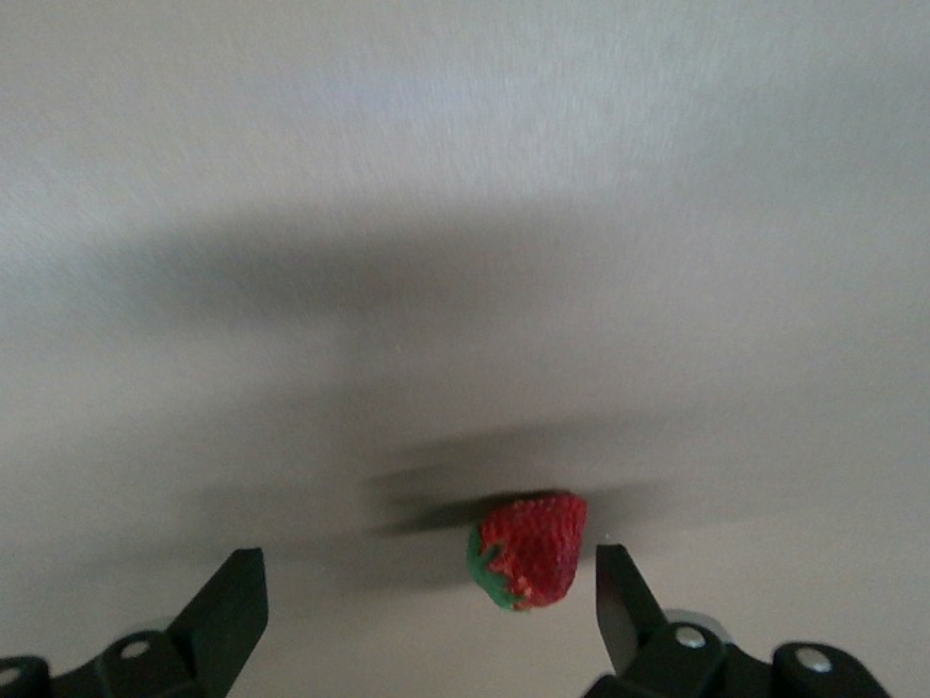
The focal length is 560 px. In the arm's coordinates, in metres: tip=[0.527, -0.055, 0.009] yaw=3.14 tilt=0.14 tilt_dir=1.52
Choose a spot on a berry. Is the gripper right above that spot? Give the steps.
Berry: pixel (531, 551)
Going straight down, the gripper lands at: (434, 527)
Gap right in the image ≈ 0.028 m
Gap up in the image ≈ 0.006 m (measured parallel to the ground, though from here the point appears below the landing spot)
Image right, in the arm's axes = (cos(yaw), sin(yaw)) = (cos(3.14), sin(3.14)) = (-1.000, 0.002)
Image up, in the arm's axes = (-sin(yaw), cos(yaw)) = (-0.002, -1.000)
Move = gap right × image right + gap up × image up = 0.028 × (-1.000, 0.002) + 0.006 × (-0.002, -1.000) = (-0.028, -0.006) m
New position = tip + move = (0.527, -0.055) + (-0.028, -0.006) = (0.499, -0.061) m
Length of the move = √((-0.028)² + (-0.006)²) = 0.029 m
Lined up (within 0.02 m)? 0.029 ≥ 0.02, so no
